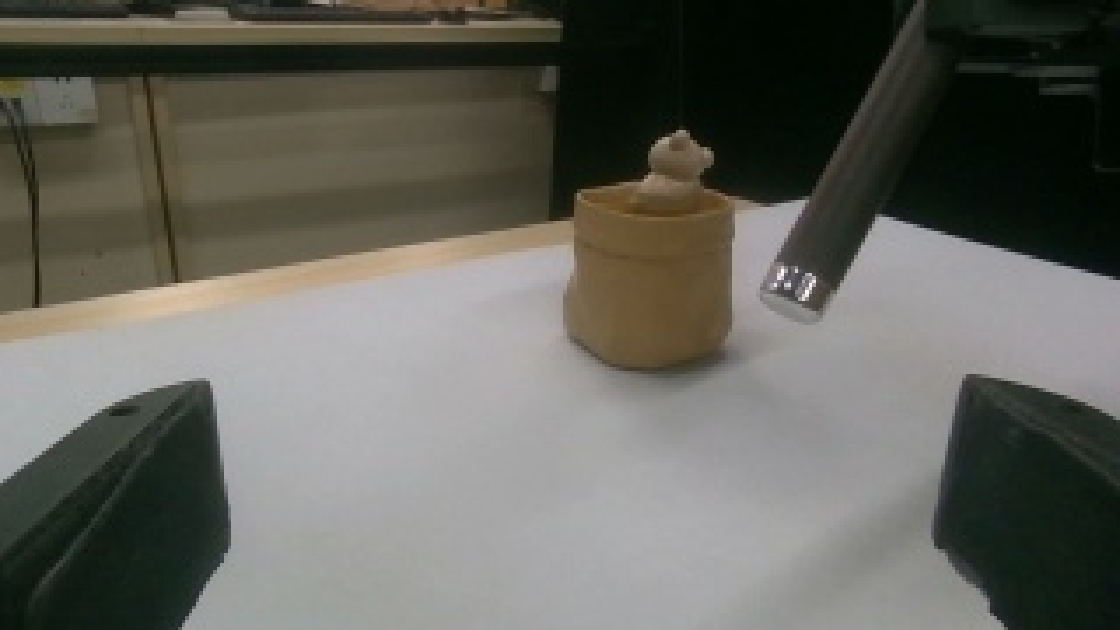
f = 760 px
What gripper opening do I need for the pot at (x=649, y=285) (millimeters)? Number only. 75
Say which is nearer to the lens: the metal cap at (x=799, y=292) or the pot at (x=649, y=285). metal cap
